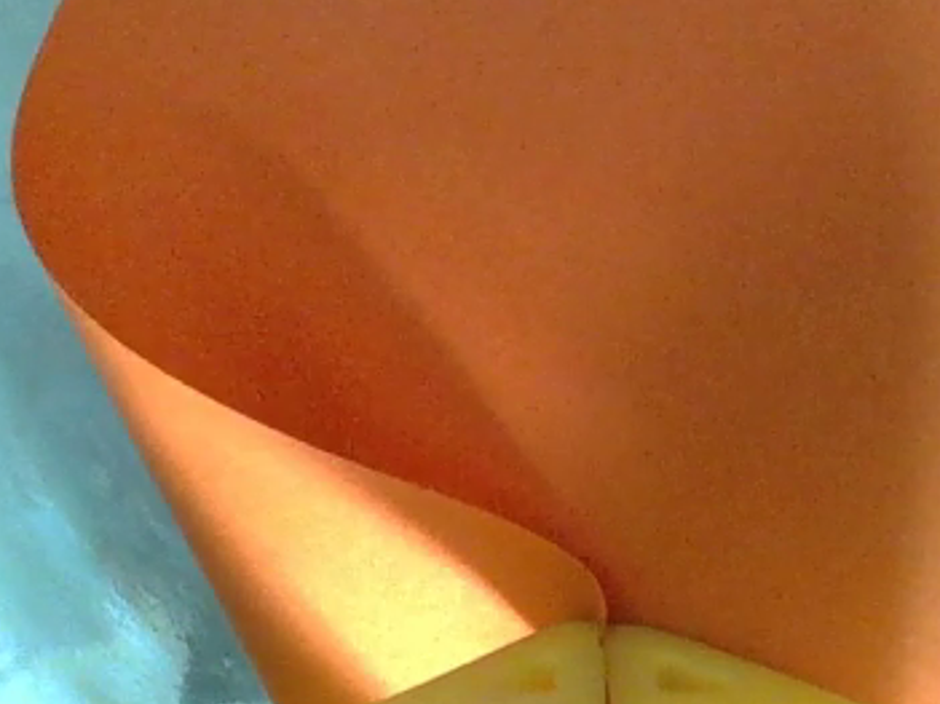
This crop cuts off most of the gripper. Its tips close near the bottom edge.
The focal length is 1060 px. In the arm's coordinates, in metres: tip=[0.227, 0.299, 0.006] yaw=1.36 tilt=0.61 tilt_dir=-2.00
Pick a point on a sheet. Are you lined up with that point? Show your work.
Sheet: at (764, 111)
Going straight down, the gripper lands at: (607, 677)
Gap right in the picture ≈ 0.015 m
Gap up in the picture ≈ 0.051 m
Picture right, in the arm's axes = (cos(yaw), sin(yaw)) = (cos(1.36), sin(1.36)) = (0.209, 0.978)
Picture up, in the arm's axes = (-sin(yaw), cos(yaw)) = (-0.978, 0.209)
Move = gap right × picture right + gap up × picture up = 0.015 × (0.209, 0.978) + 0.051 × (-0.978, 0.209) = (-0.047, 0.025) m
Goal = tip + move = (0.227, 0.299) + (-0.047, 0.025) = (0.180, 0.324) m
Distance to move = √((-0.047)² + 0.025²) = 0.053 m
Lined up (within 0.02 m)? 0.053 ≥ 0.02, so no
